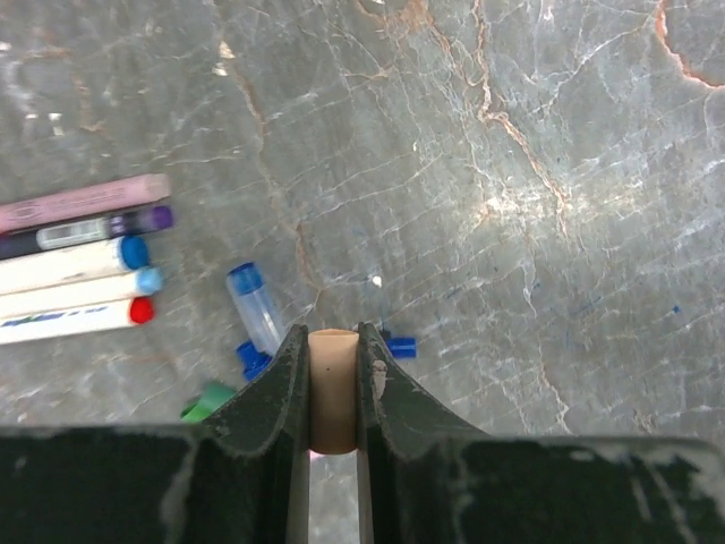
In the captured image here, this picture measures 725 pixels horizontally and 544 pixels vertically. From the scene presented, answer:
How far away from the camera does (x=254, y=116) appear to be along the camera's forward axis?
0.638ft

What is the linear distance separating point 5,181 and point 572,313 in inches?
10.02

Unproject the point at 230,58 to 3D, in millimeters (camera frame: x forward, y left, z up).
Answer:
(188, 52, 83)

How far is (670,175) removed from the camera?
196mm

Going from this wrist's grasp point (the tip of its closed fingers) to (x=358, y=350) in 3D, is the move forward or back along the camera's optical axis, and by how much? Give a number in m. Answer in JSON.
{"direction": "back", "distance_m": 0.029}

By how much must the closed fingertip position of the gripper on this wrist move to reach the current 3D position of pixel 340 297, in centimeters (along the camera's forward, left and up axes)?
(6.8, 0.2, 0.8)

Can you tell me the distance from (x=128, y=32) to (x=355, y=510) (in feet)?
0.803

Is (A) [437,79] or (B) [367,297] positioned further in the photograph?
(B) [367,297]

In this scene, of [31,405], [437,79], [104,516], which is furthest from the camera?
[31,405]

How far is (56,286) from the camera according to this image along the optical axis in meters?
0.210

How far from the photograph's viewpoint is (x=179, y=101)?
19.3 centimetres

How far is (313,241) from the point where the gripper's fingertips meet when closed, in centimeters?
7.0

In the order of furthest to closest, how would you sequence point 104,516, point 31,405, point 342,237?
point 31,405, point 342,237, point 104,516

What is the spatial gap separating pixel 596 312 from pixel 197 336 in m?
0.179

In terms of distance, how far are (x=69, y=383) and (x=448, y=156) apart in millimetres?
211

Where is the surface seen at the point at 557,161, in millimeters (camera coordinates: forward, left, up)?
(196, -77, 44)

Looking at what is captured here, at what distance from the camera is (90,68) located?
0.625ft

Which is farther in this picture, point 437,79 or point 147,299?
point 147,299

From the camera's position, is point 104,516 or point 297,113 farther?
point 297,113

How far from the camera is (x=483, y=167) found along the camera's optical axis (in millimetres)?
198

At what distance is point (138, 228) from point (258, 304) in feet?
0.197

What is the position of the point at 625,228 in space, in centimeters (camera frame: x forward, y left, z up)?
(20.4, -10.7, 1.8)

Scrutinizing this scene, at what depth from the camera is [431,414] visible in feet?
0.269

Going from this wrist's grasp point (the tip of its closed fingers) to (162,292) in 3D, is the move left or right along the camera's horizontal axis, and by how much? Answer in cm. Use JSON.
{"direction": "left", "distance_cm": 8.3}

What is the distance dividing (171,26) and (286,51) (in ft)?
0.149

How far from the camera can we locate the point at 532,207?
202mm

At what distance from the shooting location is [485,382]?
22.8 centimetres
